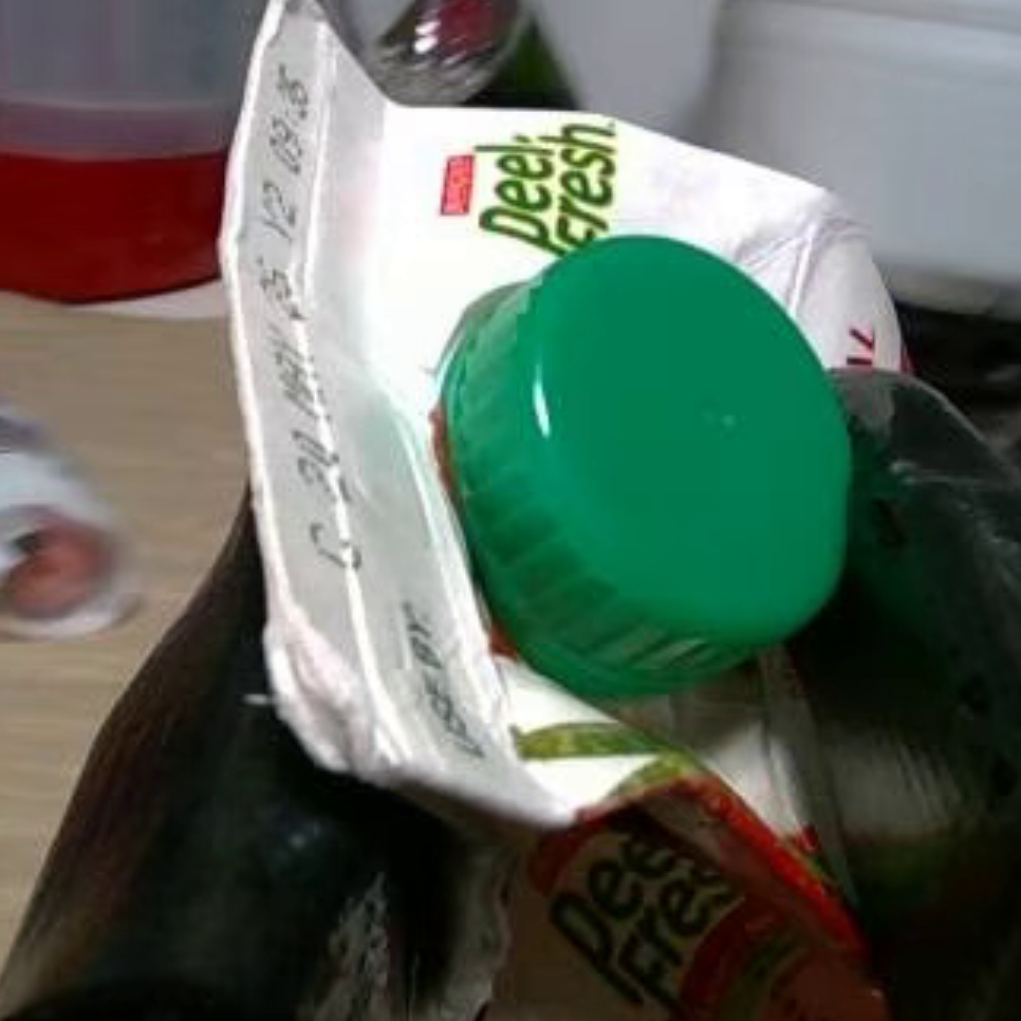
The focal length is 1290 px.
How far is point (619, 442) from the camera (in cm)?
7.3
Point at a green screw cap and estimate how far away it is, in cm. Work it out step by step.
Location: (642, 461)
Opposite edges: (546, 266), (743, 661)
Apparent span = √((743 - 546)² + (661 - 266)²) = 441 px
Real span ≈ 2.6 cm
Depth = focal length · real span / apparent span = 1290 · 2.6 / 441 = 7.6 cm
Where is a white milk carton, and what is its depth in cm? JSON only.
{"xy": [581, 258], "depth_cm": 7.9}
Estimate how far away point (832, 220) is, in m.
0.119
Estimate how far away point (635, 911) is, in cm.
8.3
